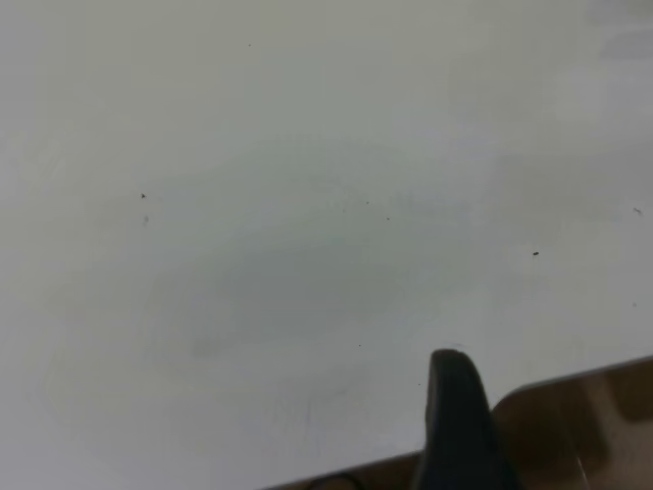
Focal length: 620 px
Input: Quick one: depth of the spot at (68, 365)?
Output: Roughly 426 mm
Input: Distance, the spot at (7, 240) to the spot at (20, 133)?
Output: Roughly 93 mm
Input: How far back from the lens is the spot at (507, 49)?
Output: Roughly 511 mm
Input: Distance of the spot at (537, 400) from camera < 600 mm?
Output: Yes
Input: What depth does the camera see the spot at (7, 240) at?
Output: Roughly 464 mm
Input: I want to know how far the spot at (380, 146) is from the camera.
Output: Roughly 483 mm
Input: Give me the depth of the spot at (20, 133).
Output: Roughly 500 mm
